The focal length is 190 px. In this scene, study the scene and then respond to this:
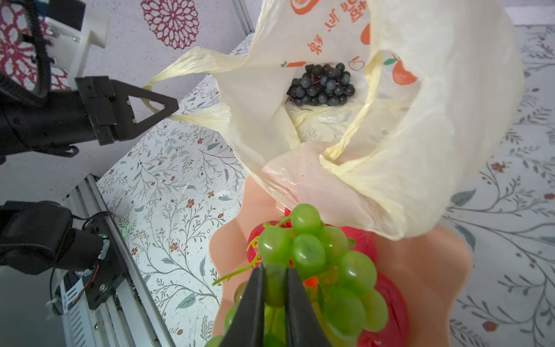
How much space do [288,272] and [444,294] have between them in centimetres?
16.6

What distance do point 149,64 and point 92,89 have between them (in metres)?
0.510

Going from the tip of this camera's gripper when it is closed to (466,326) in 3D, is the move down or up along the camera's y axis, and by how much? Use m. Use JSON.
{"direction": "down", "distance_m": 0.088}

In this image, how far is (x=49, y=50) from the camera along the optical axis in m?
0.198

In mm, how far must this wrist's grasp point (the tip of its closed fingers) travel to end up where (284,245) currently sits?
16

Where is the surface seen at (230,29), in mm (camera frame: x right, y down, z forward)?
(-171, -508, 752)

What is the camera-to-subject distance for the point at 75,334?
315 mm

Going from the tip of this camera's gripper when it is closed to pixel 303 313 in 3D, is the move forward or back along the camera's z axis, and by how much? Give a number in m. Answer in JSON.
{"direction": "back", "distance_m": 0.030}

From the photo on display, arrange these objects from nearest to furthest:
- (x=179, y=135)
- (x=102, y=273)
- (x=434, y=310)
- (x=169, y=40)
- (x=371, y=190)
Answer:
1. (x=371, y=190)
2. (x=434, y=310)
3. (x=102, y=273)
4. (x=179, y=135)
5. (x=169, y=40)

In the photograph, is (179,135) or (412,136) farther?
(179,135)

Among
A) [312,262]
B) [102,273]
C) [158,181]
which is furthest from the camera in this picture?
[158,181]

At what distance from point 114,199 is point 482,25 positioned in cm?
64.2

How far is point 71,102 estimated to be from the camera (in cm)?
20.6

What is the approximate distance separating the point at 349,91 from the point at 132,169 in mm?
561

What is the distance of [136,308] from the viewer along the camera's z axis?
0.305m

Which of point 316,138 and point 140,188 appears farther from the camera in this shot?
point 140,188

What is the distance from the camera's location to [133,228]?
1.319ft

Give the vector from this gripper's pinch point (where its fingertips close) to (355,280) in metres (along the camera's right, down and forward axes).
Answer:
(0.037, -0.002, -0.004)

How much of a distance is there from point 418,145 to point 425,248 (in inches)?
5.62

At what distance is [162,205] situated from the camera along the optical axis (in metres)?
0.409

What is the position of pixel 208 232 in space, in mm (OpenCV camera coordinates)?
(-115, 100, 336)

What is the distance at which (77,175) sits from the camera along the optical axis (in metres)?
0.567

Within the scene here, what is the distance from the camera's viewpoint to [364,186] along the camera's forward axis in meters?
0.119

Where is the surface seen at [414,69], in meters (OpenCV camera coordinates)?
(0.080, -0.053, 0.110)

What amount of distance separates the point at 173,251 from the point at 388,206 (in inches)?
13.90

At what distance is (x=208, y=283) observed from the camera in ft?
0.946

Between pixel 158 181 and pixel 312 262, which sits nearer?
pixel 312 262
